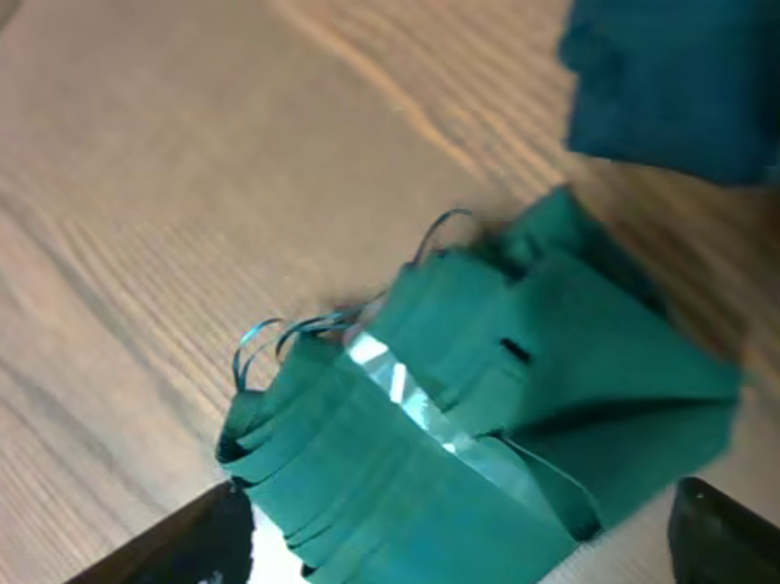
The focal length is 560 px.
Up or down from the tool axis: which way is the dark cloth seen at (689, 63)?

up

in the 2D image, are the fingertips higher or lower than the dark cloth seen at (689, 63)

Lower.

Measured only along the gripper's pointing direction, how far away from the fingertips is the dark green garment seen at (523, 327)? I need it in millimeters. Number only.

109

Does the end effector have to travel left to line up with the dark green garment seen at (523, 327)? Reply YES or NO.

NO.

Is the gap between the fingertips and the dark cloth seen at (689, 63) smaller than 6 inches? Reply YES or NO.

NO.

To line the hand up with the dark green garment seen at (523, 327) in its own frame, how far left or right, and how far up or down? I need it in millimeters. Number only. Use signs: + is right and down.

[27, 22]

